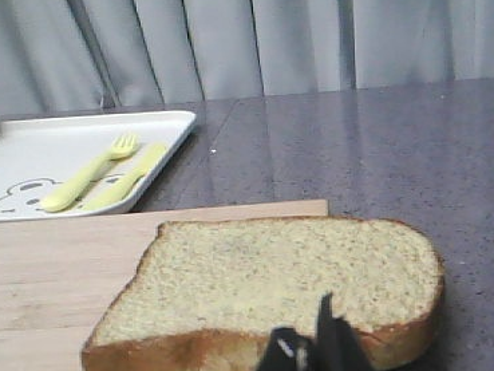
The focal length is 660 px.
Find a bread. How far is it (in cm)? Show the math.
Position in the image: (213, 284)
Edges: (109, 306), (442, 285)
Span in pixels = √((442 − 109)² + (306 − 285)²) = 334 px
Physical span ≈ 13.9 cm
Distance = focal length × physical span ÷ span in pixels = 660 × 13.9 ÷ 334 = 27.5 cm
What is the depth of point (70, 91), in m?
0.784
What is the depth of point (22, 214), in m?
0.470
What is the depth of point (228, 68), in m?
0.766
